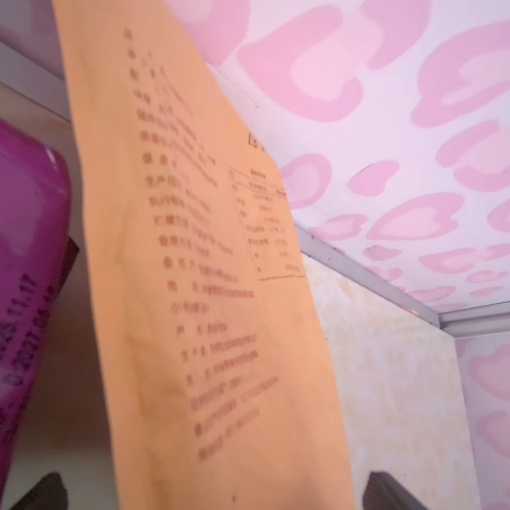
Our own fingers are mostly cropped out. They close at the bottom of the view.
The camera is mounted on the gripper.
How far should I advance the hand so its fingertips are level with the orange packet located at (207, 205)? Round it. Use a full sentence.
The fingertips would come level with the orange packet located at (207, 205) after a forward move of 5 cm.
